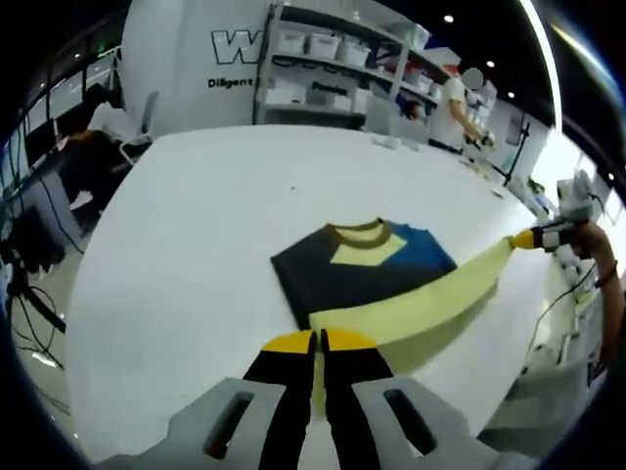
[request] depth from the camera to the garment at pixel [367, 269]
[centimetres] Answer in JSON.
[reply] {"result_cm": 31.5}
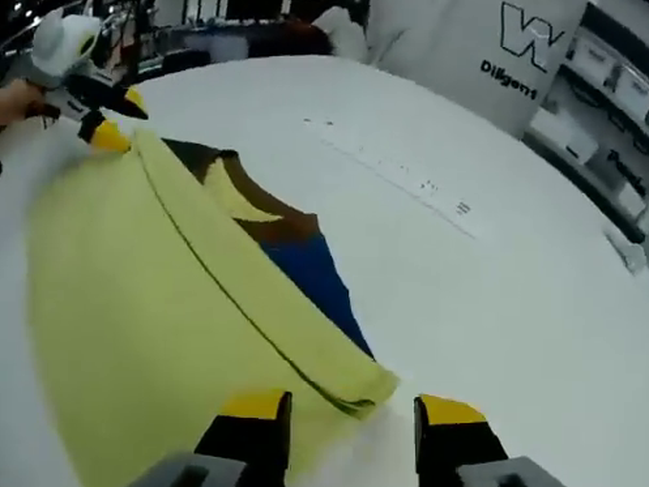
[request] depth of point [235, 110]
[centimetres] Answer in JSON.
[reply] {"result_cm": 35.6}
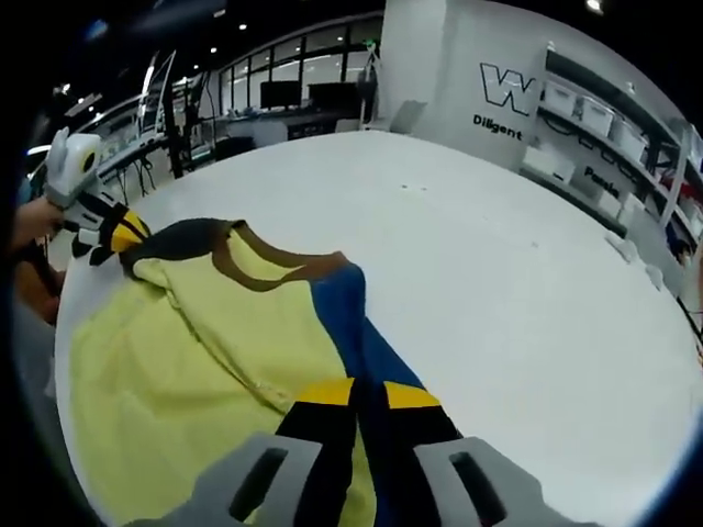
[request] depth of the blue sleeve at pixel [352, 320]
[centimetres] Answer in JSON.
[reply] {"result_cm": 14.7}
